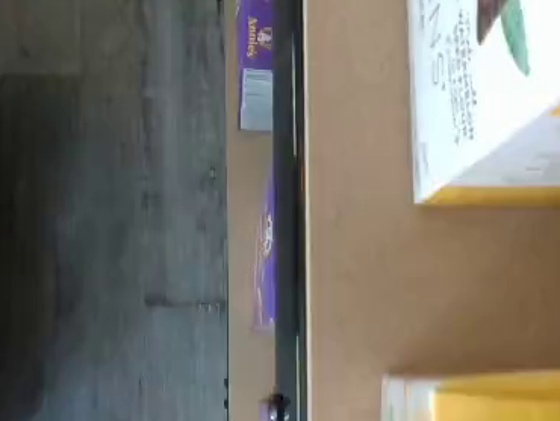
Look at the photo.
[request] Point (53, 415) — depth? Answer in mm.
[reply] 942 millimeters
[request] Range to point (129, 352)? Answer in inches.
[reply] 37.8 inches
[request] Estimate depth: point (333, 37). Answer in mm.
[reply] 255 millimeters
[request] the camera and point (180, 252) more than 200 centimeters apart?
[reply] No
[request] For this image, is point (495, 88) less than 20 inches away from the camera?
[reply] Yes
